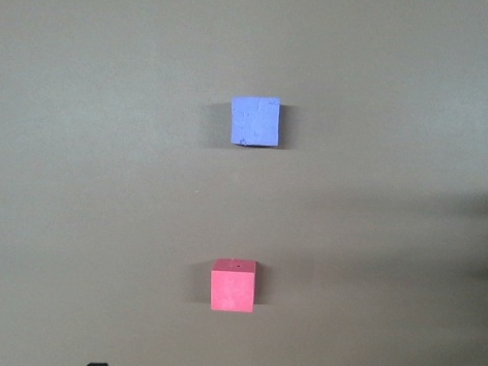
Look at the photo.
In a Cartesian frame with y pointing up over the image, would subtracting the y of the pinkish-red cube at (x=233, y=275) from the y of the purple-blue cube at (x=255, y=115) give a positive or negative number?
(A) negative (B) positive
(B) positive
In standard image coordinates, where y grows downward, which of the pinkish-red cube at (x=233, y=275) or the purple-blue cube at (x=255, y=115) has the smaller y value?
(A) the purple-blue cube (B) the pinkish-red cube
(A) the purple-blue cube
